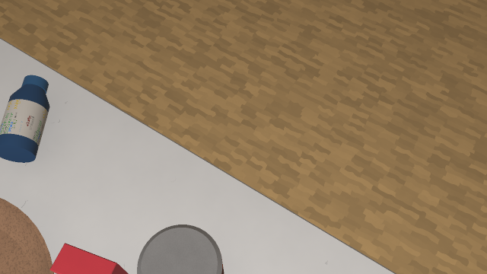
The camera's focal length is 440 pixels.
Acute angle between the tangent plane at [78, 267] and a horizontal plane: 0°
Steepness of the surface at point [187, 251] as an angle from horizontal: 0°
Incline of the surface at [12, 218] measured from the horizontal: 45°
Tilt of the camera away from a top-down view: 29°
